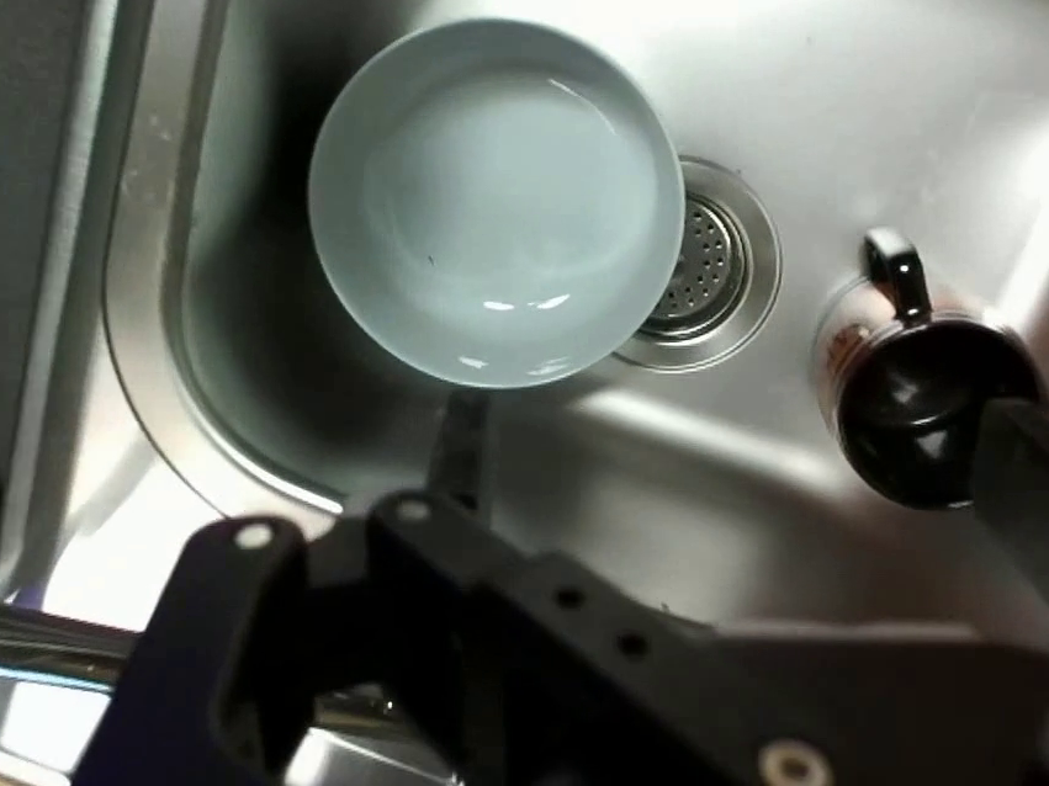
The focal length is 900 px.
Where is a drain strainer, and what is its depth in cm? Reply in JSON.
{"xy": [697, 303], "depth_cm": 50.4}
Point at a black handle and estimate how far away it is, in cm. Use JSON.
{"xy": [894, 266], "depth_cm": 40.2}
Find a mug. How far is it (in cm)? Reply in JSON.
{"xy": [921, 359], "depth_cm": 39.9}
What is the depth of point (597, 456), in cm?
53.4
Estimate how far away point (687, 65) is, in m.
0.467
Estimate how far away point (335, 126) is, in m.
0.418
